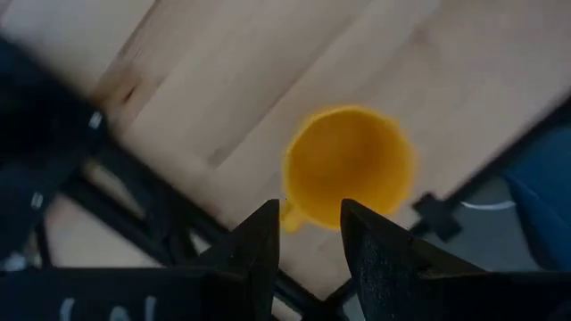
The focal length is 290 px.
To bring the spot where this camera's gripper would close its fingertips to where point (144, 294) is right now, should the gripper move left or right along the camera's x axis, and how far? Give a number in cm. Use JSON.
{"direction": "left", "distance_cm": 2.7}

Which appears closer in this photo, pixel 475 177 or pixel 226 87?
pixel 226 87

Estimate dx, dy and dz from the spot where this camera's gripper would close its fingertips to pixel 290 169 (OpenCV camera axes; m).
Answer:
(-0.008, -0.014, 0.107)

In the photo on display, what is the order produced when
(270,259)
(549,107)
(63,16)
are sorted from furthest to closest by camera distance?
(549,107), (63,16), (270,259)

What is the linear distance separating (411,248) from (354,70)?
0.785ft

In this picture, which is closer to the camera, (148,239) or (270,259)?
(270,259)

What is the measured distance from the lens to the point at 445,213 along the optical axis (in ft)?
1.050

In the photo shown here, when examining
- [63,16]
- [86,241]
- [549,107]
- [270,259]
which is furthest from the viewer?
[86,241]

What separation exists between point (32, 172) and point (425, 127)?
386 mm

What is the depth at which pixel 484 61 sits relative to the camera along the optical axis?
0.277 metres

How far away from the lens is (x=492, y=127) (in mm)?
297

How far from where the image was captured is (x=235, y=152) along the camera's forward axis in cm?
30.1

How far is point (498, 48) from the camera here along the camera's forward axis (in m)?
0.273

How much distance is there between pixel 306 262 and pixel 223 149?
166mm

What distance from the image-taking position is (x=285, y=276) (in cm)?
34.5

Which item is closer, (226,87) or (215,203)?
(226,87)

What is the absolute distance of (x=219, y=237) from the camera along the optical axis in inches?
12.35

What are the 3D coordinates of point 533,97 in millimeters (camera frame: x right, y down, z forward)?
(248, -66, 288)

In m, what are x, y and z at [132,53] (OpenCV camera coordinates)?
(-0.145, -0.103, 0.268)

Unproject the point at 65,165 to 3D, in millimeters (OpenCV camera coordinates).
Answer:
(-211, 2, 272)

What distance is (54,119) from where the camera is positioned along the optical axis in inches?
10.20

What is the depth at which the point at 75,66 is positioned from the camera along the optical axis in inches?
10.65

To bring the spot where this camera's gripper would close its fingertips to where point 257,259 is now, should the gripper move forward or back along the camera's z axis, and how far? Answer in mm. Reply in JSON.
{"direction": "back", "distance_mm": 45}

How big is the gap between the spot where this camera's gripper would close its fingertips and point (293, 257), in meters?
0.250

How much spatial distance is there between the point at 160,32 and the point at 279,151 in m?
0.158

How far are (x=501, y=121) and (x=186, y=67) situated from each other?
0.321 meters

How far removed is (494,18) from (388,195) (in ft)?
0.652
